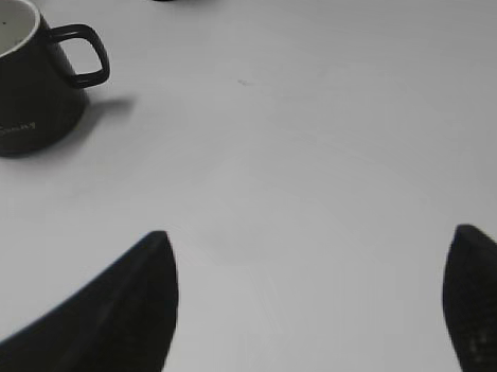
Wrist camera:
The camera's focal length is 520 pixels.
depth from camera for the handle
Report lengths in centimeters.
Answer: 38.0 centimetres
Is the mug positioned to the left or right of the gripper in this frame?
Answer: left
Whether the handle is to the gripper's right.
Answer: no
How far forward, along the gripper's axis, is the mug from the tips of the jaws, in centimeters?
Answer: 25.9 centimetres
